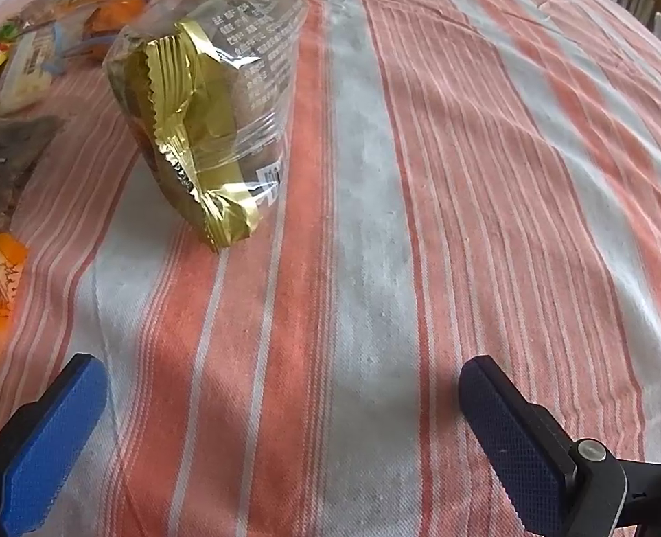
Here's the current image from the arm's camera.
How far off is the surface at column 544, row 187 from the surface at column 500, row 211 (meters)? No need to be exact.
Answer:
Approximately 0.03 m
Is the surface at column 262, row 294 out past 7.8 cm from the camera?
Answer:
Yes
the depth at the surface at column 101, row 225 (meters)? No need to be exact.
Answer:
Approximately 0.14 m
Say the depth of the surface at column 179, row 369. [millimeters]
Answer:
Approximately 112 mm
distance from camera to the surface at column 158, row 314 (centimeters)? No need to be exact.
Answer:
Approximately 12 cm
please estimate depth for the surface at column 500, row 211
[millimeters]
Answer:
Approximately 157 mm
